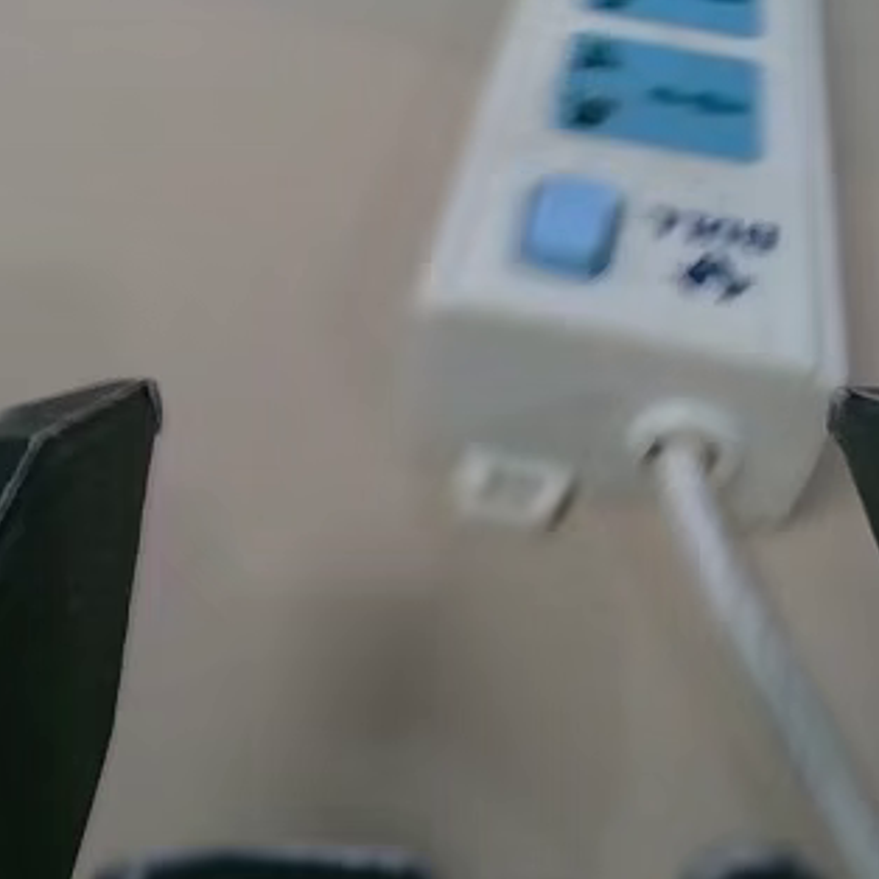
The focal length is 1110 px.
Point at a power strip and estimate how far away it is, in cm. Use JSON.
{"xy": [634, 278], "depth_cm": 15.2}
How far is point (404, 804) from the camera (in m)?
0.13
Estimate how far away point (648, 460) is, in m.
0.16
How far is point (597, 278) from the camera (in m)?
0.15
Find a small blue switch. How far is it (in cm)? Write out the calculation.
Position in the image: (572, 216)
Endpoints: (524, 217), (618, 235)
Apparent size = √((618 - 524)² + (235 - 217)²) = 96 px
Physical size ≈ 1.3 cm
Depth = focal length · physical size / apparent size = 1110 · 1.3 / 96 = 15.0 cm
